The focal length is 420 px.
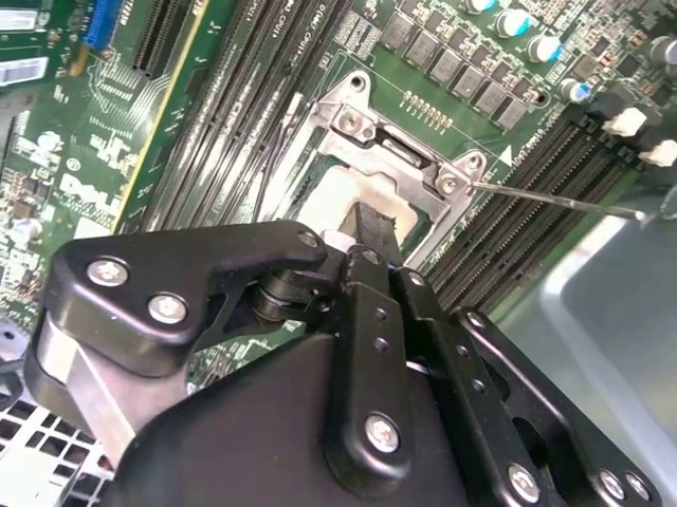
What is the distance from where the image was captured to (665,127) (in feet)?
0.534

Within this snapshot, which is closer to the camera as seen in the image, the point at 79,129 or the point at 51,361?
the point at 51,361

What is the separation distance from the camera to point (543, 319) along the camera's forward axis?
0.187 m

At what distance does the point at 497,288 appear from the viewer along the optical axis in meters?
0.198

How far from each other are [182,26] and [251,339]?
0.145 metres

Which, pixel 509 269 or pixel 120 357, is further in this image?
pixel 509 269

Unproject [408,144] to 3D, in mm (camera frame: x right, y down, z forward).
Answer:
(28, -42, 163)

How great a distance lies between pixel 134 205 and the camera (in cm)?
15.8

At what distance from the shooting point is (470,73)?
0.148 meters

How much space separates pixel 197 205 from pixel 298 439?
0.136 m

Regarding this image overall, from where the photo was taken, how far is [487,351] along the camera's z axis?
110 millimetres

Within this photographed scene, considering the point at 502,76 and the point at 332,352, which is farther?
the point at 502,76

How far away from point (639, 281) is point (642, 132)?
0.181 ft

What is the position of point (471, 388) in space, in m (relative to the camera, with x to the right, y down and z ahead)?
(0.027, 0.027, 0.082)

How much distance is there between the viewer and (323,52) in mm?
151

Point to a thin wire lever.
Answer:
[552,200]

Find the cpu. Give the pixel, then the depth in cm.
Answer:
(317,194), 17.0 cm

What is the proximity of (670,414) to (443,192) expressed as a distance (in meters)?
0.104

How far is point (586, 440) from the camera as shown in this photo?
88 millimetres
